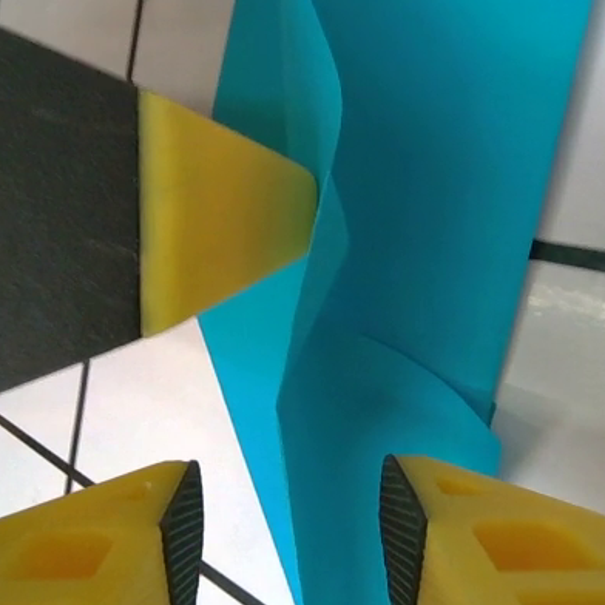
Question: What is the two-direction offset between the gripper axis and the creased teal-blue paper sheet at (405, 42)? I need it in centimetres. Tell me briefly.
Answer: You'd move 2.5 cm to the right and 5.7 cm up.

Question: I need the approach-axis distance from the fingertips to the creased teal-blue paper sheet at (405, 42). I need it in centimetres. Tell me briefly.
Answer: 7.2 cm or so.

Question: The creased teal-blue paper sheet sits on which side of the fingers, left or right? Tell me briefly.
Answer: My answer: right.

